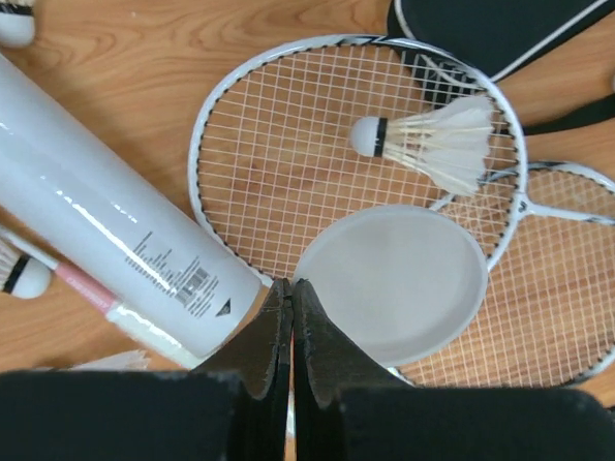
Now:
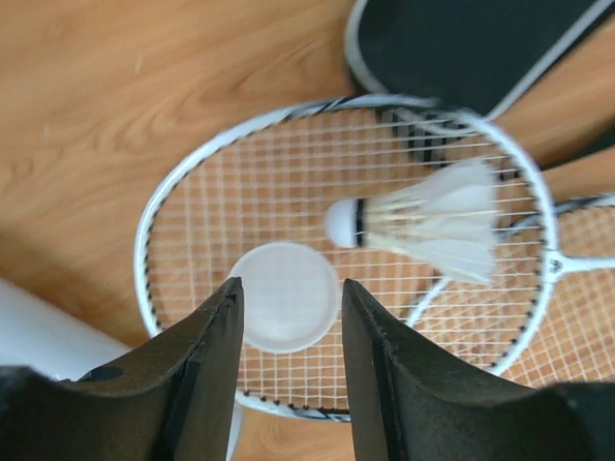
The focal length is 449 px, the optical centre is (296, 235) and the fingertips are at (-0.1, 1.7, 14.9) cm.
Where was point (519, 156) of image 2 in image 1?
[509, 112]
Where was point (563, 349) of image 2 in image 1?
[516, 283]
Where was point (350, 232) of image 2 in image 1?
[372, 139]
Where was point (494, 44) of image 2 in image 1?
[504, 25]
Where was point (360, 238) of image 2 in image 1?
[378, 147]
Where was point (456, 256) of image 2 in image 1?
[453, 164]
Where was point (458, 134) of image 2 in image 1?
[465, 86]
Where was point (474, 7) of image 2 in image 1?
out of view
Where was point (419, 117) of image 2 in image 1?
[438, 65]
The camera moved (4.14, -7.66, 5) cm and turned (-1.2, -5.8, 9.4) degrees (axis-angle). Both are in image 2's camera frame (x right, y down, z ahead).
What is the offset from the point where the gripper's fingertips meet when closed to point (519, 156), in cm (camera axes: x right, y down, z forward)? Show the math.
In image 1: (509, 112)
Lens distortion: small
With the camera's turn undone = (509, 112) rotated by (1.2, 5.8, -9.4) degrees = (543, 56)
Shift in y = 56 − 156 = -100 px
Pixels from centre = 56 − 235 = -179 px
Depth = (focal length × move down − pixels from centre × move ahead) / shift = (449 × (-7.66) − (-179) × 5) / (-100) = (-3439.34 − (-895)) / (-100) = -2544.34 / (-100) = 25.4 cm
Right of the camera = (x − centre x) × depth / focal length = (519 − 296) × 25.4 / 449 = 12.6 cm
Down from the camera = (y − centre y) × depth / focal length = (156 − 235) × 25.4 / 449 = -4.5 cm
From the fingertips = (right, down, depth) − fingertips = (12.6, -4.5, 25.4) − (-0.1, 1.7, 14.9) = (12.7, -6.2, 10.5) cm
Between the fingers? no
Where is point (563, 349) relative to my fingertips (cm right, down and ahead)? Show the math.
In image 1: (516, 283)
Lens distortion: small
With the camera's turn undone = (516, 283) rotated by (1.2, 5.8, -9.4) degrees = (580, 234)
Shift in y = 234 − 349 = -115 px
Pixels from centre = 234 − 235 = -1 px
Depth = (focal length × move down − pixels from centre × move ahead) / shift = (449 × (-7.66) − (-1) × 5) / (-115) = (-3439.34 − (-5)) / (-115) = -3434.34 / (-115) = 29.9 cm
Right of the camera ≈ 18.0 cm
Down from the camera ≈ 7.7 cm
From the fingertips = (right, down, depth) − fingertips = (18.0, 7.7, 29.9) − (-0.1, 1.7, 14.9) = (18.1, 6.0, 15.0) cm
Between the fingers? no
